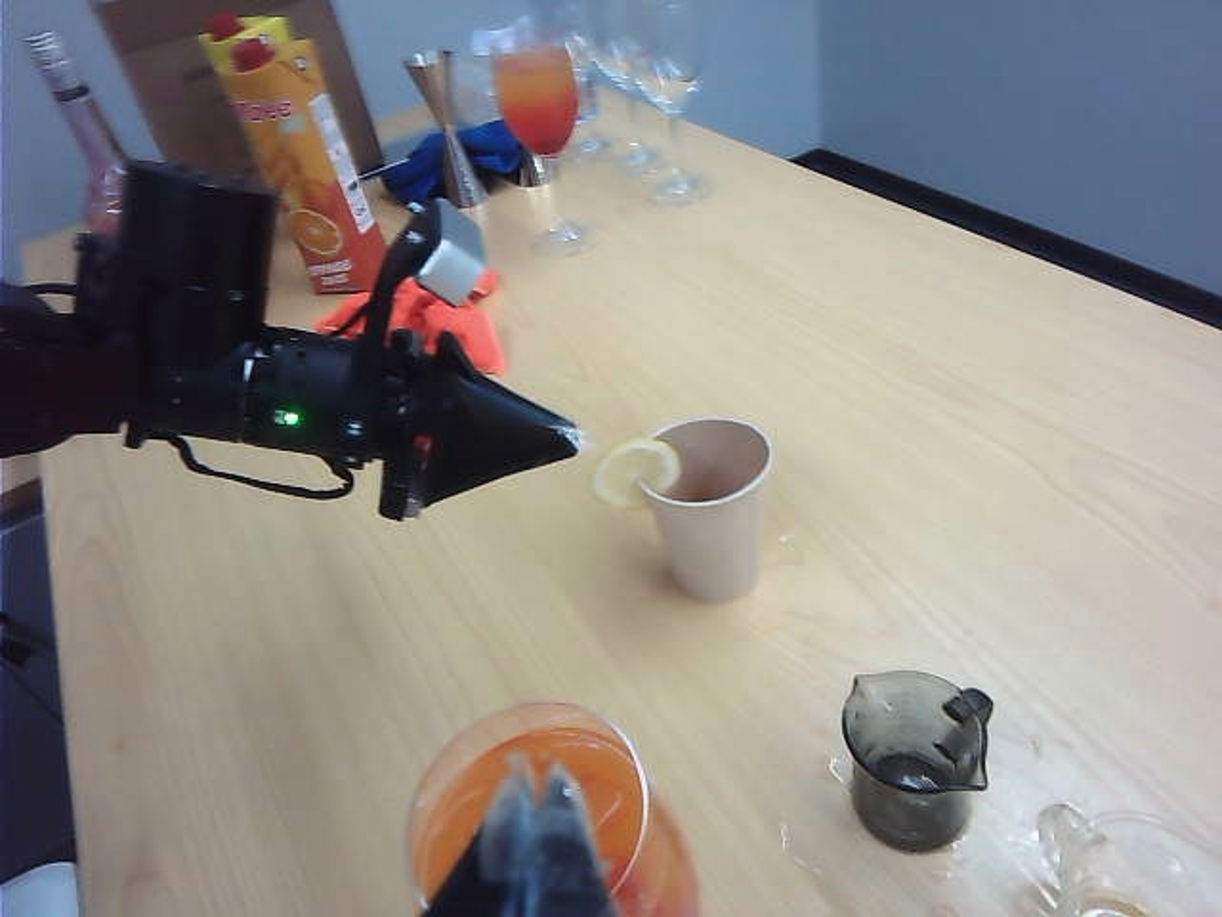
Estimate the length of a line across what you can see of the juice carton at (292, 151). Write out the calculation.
Physical span ~ 8.0 cm
Edges: (259, 167), (340, 129)
Span in the image = sqrt((340 - 259)**2 + (167 - 129)**2) = 89 px
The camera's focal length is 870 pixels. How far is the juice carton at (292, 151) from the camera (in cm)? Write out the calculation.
Distance = focal length * physical span / span in the image = 870 * 8.0 / 89 = 78.2 cm
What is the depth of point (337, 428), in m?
0.371
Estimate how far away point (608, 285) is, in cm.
83.3
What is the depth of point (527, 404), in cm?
42.4
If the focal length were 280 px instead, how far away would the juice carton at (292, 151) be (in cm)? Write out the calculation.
Distance = focal length * physical span / span in the image = 280 * 8.0 / 89 = 25.2 cm
